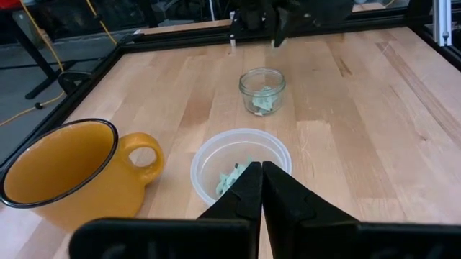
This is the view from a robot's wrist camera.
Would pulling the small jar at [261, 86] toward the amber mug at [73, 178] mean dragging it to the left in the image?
Yes

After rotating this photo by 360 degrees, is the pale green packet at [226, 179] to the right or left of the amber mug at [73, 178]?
Right

